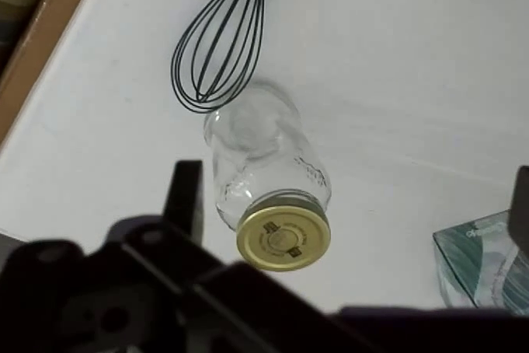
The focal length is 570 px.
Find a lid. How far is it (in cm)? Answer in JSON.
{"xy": [282, 231], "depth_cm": 38.7}
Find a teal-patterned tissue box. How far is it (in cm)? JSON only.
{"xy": [489, 277], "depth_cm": 59.2}
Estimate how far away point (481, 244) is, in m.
0.624
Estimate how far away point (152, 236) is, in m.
0.112
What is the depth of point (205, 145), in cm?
56.0
